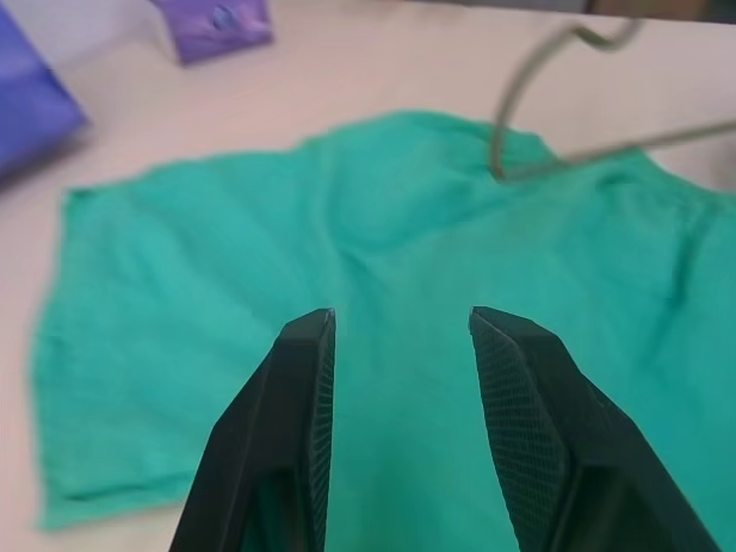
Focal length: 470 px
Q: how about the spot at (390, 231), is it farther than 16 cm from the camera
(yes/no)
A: yes
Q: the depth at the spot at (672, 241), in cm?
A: Estimated at 24.1 cm.
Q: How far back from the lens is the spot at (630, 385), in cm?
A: That's 20.2 cm.
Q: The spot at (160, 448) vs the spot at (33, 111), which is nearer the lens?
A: The spot at (160, 448) is closer to the camera.
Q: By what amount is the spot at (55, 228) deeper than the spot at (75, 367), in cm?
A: The spot at (55, 228) is 10.3 cm farther back.
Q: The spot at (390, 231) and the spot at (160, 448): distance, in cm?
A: Somewhere around 16.8 cm.
